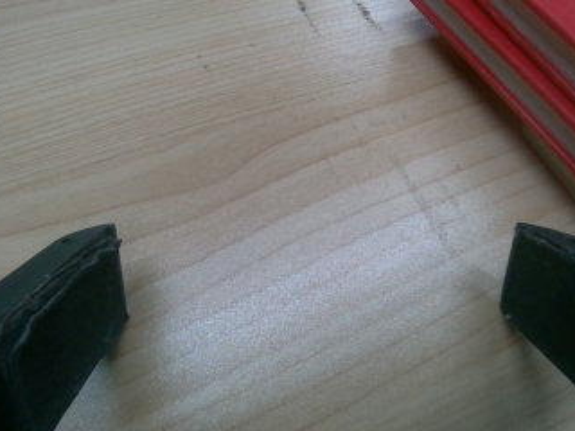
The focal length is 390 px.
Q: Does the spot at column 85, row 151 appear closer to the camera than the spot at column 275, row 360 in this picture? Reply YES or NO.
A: NO
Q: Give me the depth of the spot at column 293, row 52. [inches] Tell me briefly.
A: Roughly 5 in.
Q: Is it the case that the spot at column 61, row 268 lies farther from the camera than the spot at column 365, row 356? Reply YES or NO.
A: NO
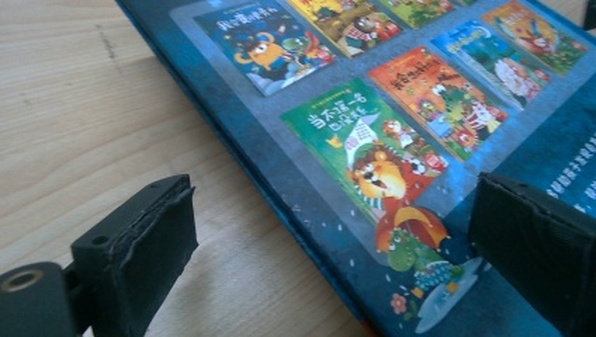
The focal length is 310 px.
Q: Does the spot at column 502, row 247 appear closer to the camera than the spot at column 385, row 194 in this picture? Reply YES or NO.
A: YES
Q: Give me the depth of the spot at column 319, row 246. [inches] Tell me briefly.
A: Roughly 4 in.
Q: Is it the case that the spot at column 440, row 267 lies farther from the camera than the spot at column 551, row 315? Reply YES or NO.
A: YES
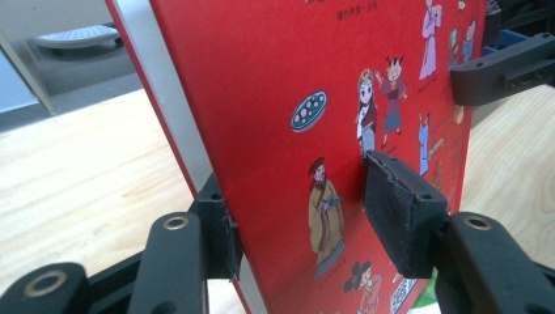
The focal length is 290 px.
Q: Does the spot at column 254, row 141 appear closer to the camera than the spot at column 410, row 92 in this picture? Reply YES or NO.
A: YES
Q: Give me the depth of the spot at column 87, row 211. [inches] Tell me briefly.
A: Roughly 11 in.
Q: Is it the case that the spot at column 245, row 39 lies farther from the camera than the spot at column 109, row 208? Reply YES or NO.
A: NO
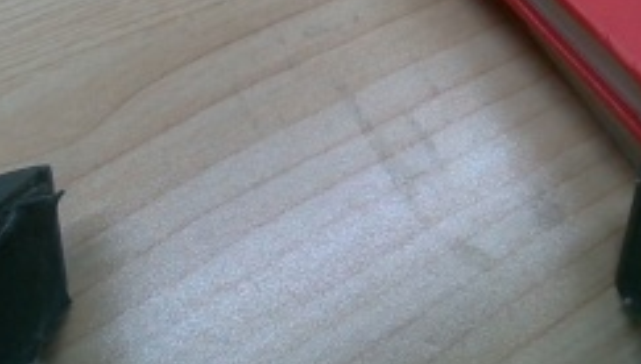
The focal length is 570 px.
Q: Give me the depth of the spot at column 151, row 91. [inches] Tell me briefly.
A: Roughly 4 in.
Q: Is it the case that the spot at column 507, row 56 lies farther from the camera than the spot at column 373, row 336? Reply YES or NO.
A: YES
